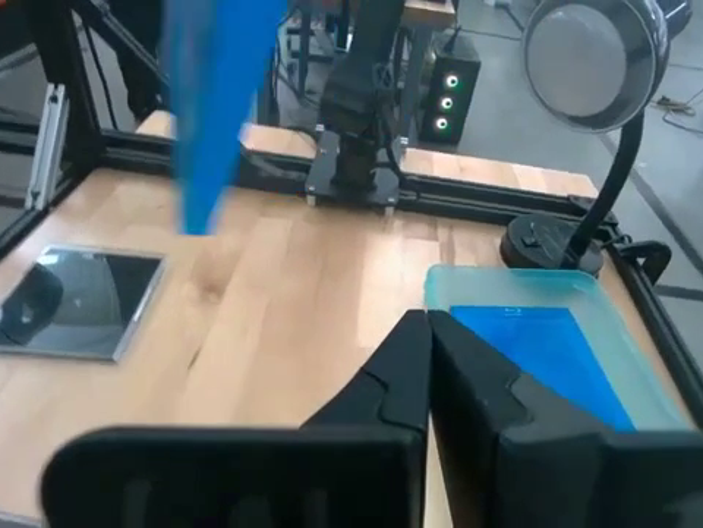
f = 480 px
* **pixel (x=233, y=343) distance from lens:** 45.5 centimeters
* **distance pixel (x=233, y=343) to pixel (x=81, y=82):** 39.1 centimeters
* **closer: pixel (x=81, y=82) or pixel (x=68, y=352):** pixel (x=68, y=352)
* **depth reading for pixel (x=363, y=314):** 49.9 centimeters
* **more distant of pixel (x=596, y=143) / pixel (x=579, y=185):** pixel (x=596, y=143)
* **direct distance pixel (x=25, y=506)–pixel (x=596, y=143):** 340.2 centimeters
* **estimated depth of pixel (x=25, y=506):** 33.4 centimeters
